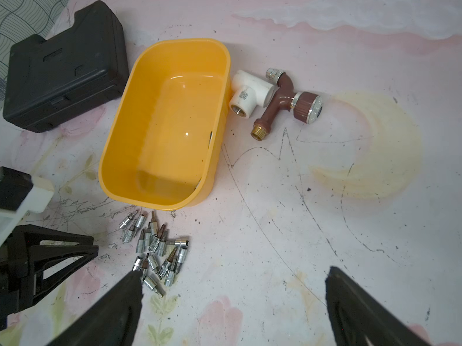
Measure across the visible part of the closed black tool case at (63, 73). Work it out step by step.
Physical size ≈ 15.2 cm
Opposite edges: (47, 40), (83, 113)
Size in the image = √((83 − 47)² + (113 − 40)²) = 81 px
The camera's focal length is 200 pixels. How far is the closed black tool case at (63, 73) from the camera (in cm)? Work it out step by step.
Depth = focal length × physical size / size in the image = 200 × 15.2 / 81 = 37.5 cm
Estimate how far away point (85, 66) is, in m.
0.344
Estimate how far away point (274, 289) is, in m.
0.246
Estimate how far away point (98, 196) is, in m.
0.342
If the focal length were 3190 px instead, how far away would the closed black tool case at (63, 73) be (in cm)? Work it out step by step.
Depth = focal length × physical size / size in the image = 3190 × 15.2 / 81 = 598.6 cm
